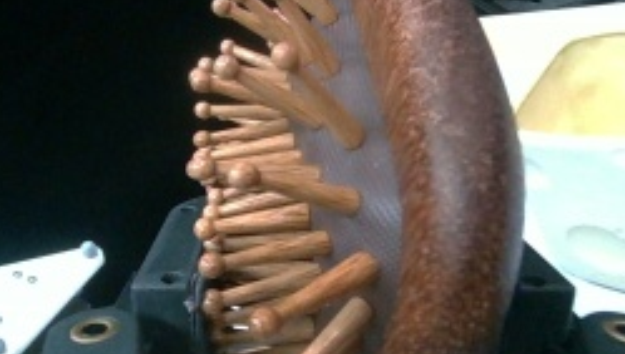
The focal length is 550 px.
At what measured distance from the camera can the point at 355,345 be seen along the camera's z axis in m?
0.074

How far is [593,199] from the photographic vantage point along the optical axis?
24.0cm

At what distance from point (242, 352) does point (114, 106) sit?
1.145 meters

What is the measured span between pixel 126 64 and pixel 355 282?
1166 mm

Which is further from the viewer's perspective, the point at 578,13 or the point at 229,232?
the point at 578,13

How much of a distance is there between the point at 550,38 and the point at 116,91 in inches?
35.31

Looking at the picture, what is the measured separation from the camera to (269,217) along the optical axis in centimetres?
8.9

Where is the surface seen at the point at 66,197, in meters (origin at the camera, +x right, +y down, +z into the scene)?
(-0.510, 0.042, 1.095)

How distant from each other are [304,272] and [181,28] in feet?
3.977

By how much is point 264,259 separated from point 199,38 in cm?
122.8

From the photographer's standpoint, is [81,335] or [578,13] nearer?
[81,335]

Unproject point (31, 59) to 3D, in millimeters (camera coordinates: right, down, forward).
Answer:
(-535, -224, 1013)

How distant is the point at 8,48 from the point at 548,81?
99.7 cm

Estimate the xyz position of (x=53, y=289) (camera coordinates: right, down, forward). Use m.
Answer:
(-0.104, 0.045, 0.209)

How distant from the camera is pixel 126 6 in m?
1.120

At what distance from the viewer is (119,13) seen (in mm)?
1112

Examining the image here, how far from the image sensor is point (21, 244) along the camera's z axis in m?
1.048

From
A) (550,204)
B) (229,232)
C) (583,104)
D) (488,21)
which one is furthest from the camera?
(488,21)

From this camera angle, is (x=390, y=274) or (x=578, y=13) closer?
(x=390, y=274)

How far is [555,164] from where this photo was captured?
238mm

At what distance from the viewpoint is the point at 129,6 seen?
1123 millimetres

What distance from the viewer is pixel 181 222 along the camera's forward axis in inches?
4.05

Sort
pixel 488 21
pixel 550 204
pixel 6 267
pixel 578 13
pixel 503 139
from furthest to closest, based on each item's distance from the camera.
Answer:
pixel 488 21, pixel 578 13, pixel 550 204, pixel 6 267, pixel 503 139
